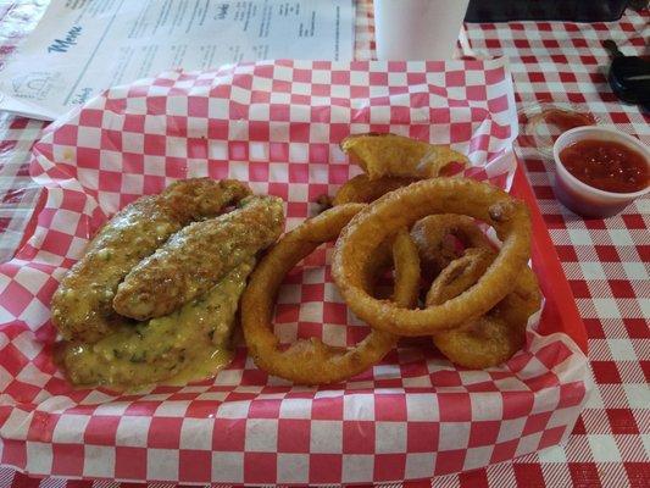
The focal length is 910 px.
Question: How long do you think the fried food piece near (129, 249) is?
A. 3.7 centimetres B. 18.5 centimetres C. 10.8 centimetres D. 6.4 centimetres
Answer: C

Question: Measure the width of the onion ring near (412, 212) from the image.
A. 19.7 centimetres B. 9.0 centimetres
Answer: B

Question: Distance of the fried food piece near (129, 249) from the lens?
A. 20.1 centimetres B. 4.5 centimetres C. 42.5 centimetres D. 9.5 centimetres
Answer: C

